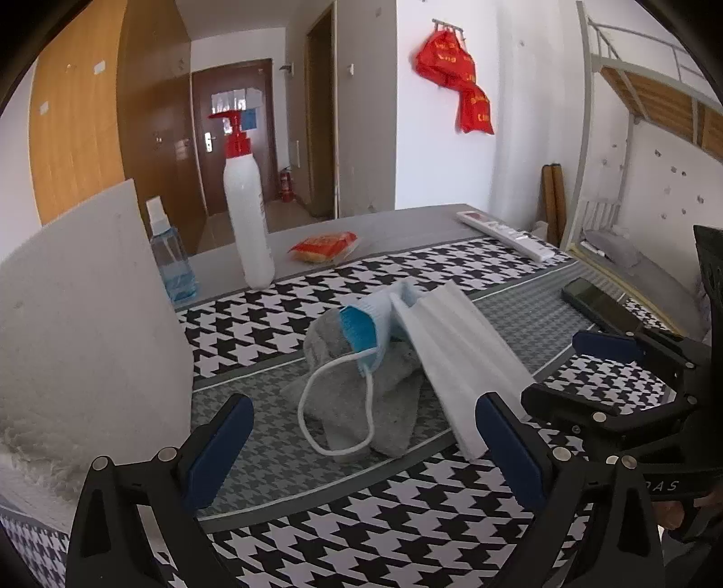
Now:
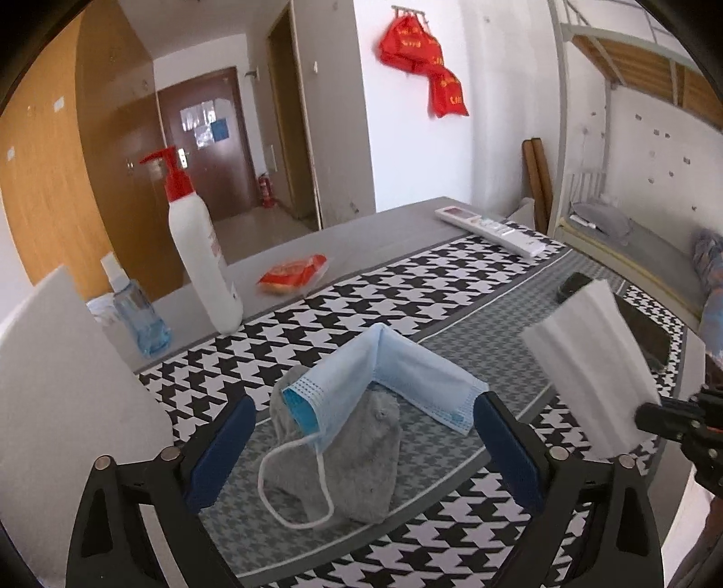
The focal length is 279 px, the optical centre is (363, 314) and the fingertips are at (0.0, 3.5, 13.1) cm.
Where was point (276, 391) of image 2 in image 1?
[311, 328]
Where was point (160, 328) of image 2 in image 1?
[189, 279]
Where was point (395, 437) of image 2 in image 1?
[416, 382]
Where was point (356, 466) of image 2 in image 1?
[382, 400]
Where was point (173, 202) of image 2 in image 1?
[230, 159]
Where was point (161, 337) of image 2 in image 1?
[189, 287]
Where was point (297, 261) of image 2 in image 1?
[330, 235]
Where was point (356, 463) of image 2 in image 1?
[382, 397]
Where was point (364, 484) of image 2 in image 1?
[389, 417]
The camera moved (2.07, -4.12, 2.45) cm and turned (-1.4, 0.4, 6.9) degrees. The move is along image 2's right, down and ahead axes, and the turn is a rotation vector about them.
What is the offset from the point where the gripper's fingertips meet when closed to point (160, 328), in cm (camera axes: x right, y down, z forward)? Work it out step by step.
Same point in image 1: (189, 279)
Lens distortion: too large to triangulate
Depth by eye ≈ 25.9 cm
Right of the camera ≈ -23.5 cm
Down from the camera ≈ 1.6 cm
Offset = (right, down, depth) - fingertips = (-23.5, 1.6, 25.9) - (0.0, 3.5, 13.1) = (-23.5, -1.9, 12.8) cm
Between the fingers? no
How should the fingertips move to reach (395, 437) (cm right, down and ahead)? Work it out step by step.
Same point in image 1: (416, 382)
Lens distortion: too large to triangulate
Depth by eye ≈ 16.6 cm
Right of the camera ≈ 2.0 cm
Down from the camera ≈ 7.9 cm
Offset = (right, down, depth) - fingertips = (2.0, 7.9, 16.6) - (0.0, 3.5, 13.1) = (2.0, 4.4, 3.5) cm
Between the fingers? no
